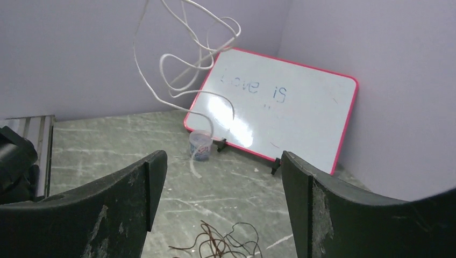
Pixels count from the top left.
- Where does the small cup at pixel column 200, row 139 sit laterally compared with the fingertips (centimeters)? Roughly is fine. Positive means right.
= -7
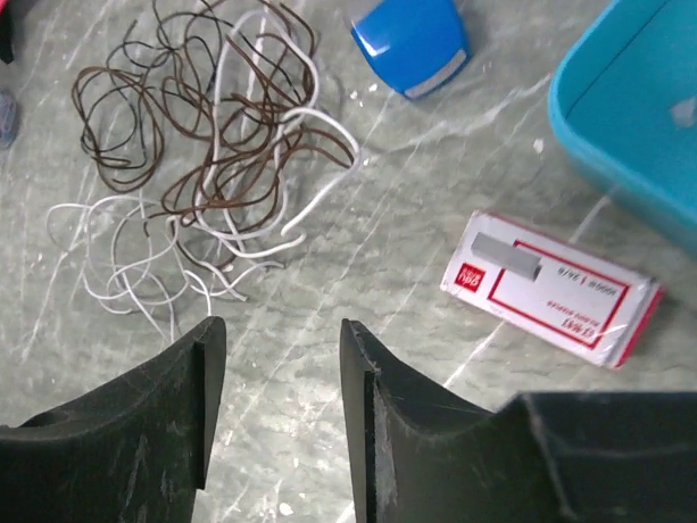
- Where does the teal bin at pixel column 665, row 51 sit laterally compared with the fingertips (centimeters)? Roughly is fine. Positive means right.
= +14
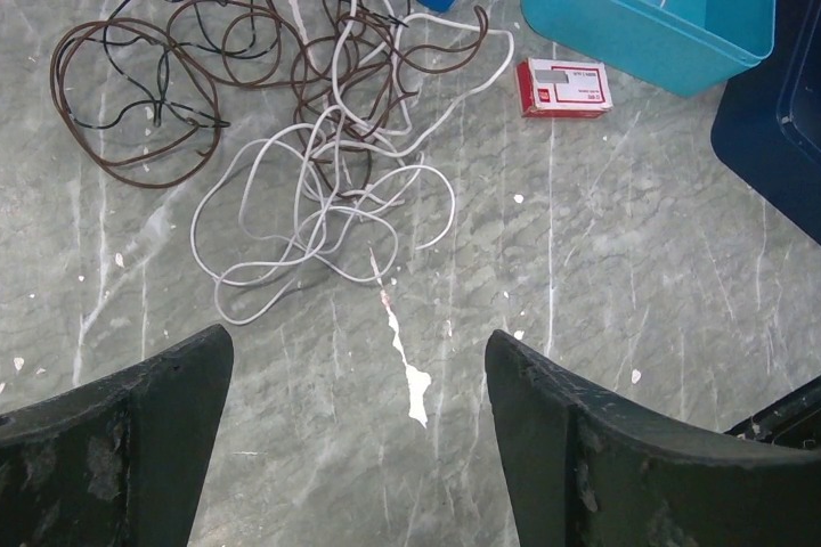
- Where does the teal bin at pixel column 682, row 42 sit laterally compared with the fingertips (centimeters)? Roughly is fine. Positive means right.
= +22
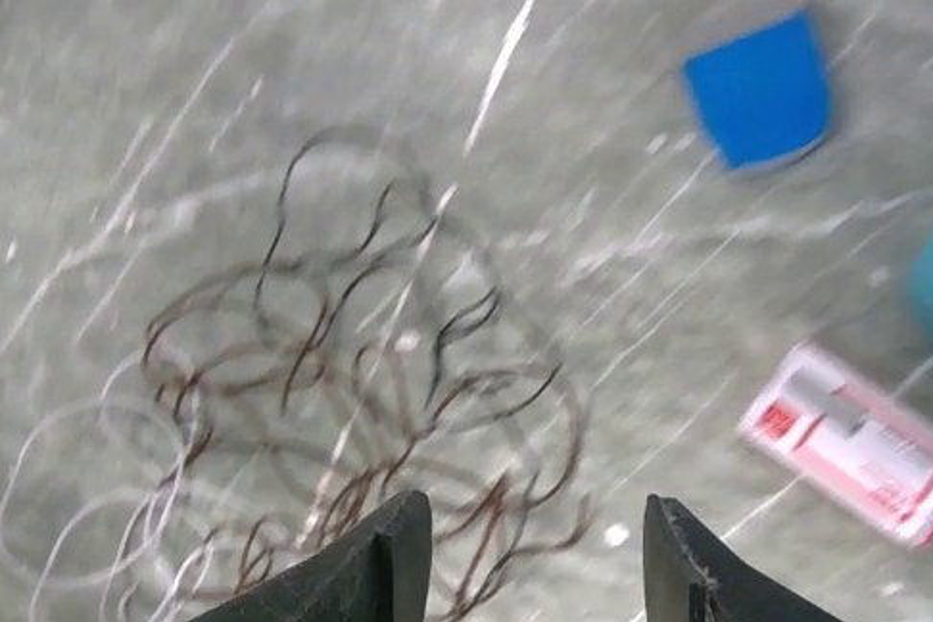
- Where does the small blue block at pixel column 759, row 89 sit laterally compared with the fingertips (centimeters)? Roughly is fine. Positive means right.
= +7
